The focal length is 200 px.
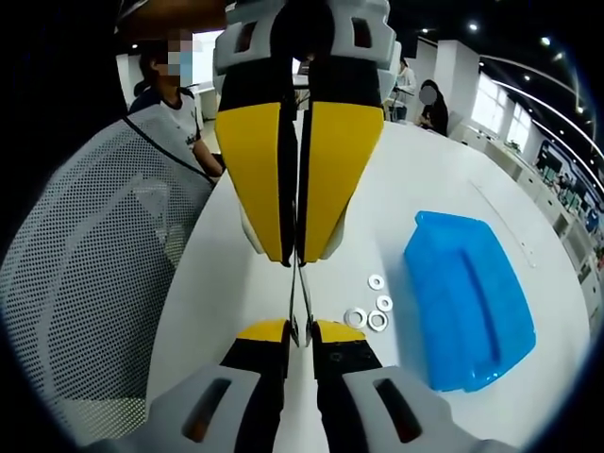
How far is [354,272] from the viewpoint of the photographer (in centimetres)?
18.3

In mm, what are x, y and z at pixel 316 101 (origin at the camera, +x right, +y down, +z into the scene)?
(3, -36, 47)

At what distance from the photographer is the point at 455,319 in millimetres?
99

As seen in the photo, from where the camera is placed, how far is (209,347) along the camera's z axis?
12.2 cm

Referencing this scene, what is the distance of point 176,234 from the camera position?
0.668 feet

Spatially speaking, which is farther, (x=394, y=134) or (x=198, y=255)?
(x=394, y=134)

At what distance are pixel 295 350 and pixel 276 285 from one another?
0.060 meters

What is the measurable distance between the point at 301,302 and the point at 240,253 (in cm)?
7.9

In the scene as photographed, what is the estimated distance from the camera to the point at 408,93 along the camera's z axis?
135.6cm

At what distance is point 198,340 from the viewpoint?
0.125 m

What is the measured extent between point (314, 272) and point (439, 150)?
2.067ft

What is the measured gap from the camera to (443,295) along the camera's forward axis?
0.396ft

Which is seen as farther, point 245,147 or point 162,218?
point 162,218

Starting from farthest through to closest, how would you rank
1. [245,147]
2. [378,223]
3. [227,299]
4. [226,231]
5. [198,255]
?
[378,223] > [226,231] > [198,255] > [227,299] > [245,147]

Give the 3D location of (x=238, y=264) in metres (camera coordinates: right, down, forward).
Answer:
(-0.063, 0.032, 0.182)

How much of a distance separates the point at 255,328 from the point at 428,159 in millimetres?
537

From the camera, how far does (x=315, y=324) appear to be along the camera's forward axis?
102mm

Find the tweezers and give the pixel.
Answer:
(293, 300)
